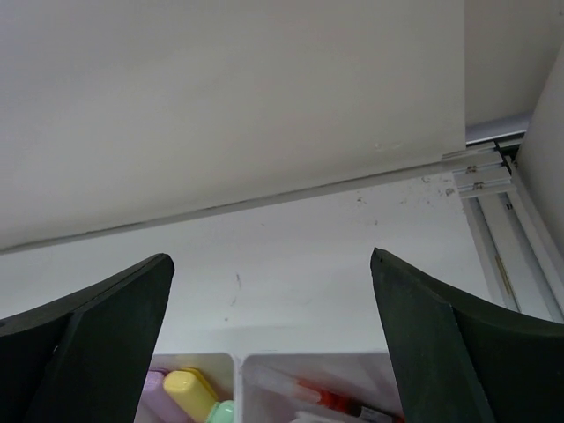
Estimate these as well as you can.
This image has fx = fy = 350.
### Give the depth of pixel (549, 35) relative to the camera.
About 0.343 meters.

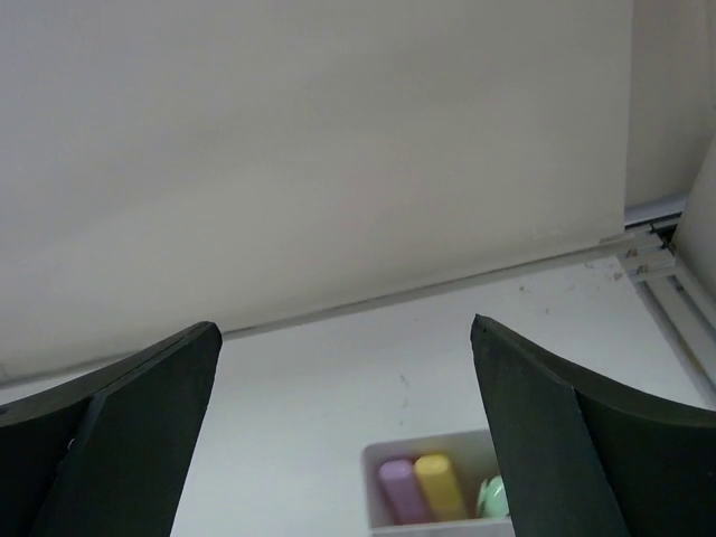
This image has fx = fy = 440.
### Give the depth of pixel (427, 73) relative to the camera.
About 0.413 meters.

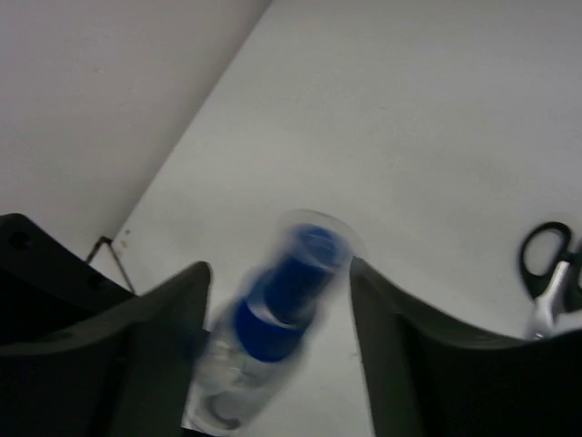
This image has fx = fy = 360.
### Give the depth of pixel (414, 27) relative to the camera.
About 0.445 meters.

